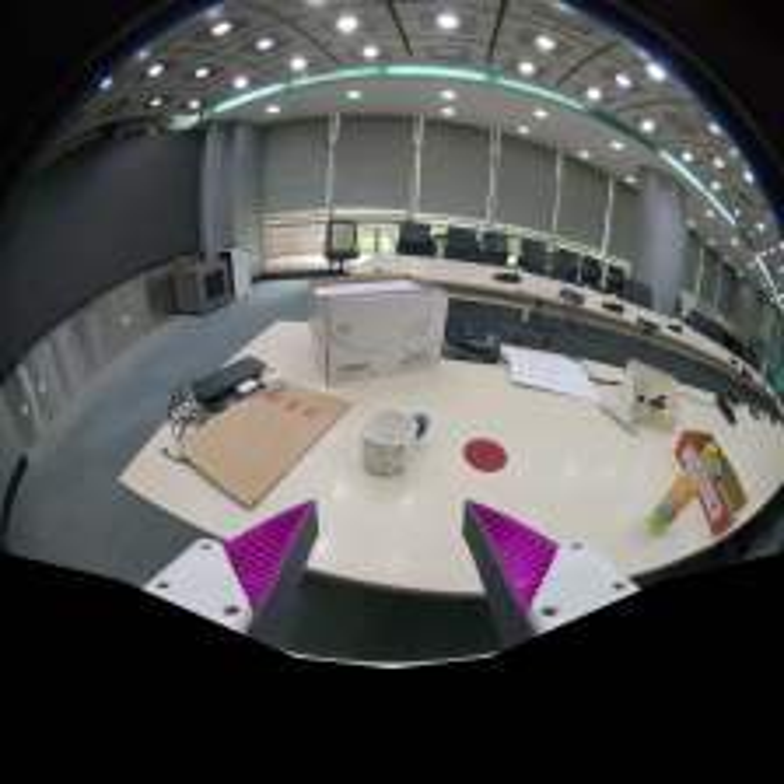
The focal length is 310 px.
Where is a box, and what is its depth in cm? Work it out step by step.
Location: (376, 334)
Endpoints: (317, 336), (443, 324)
Span in pixels = sqrt((443 - 317)^2 + (336 - 324)^2) = 127 px
Physical span ≈ 32.1 cm
Depth = focal length * physical span / span in pixels = 310 * 32.1 / 127 = 78.4 cm
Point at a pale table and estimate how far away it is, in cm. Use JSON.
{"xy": [526, 491], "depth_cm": 49.9}
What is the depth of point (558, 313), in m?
1.873
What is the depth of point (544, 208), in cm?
450.2
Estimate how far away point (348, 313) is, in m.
0.662
